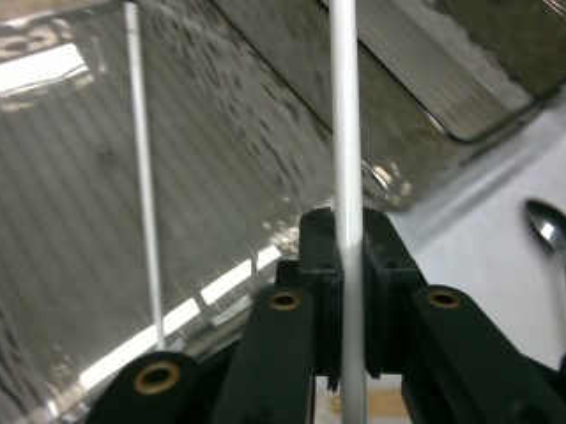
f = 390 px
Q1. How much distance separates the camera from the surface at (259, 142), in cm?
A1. 24.6cm

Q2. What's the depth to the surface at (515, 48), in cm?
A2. 26.5cm

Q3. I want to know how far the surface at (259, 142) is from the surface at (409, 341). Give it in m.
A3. 0.191m

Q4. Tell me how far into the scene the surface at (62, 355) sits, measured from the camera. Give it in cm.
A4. 17.9cm

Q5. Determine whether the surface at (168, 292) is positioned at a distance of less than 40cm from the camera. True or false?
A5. True

